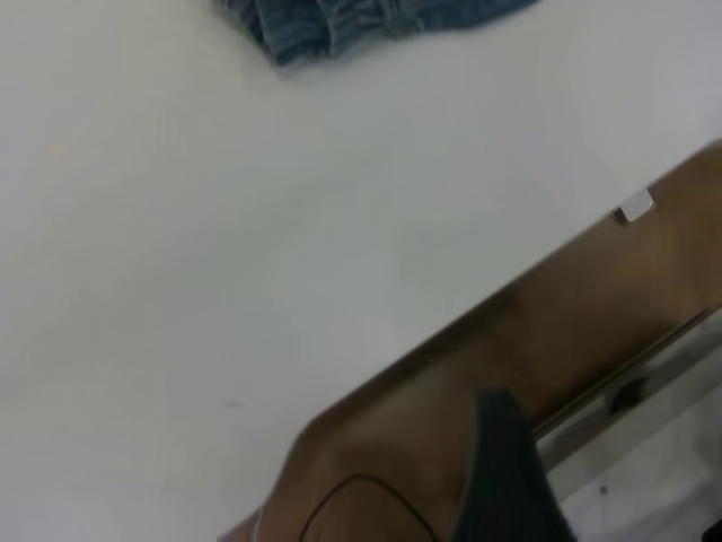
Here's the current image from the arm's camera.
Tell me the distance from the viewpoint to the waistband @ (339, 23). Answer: 44.3 centimeters
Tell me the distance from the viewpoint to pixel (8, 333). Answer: 40.5 centimeters
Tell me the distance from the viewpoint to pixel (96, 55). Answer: 43.8 centimeters
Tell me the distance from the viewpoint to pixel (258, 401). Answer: 39.8 centimeters
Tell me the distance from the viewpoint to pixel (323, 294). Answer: 41.7 centimeters
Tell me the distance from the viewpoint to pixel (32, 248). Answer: 41.7 centimeters
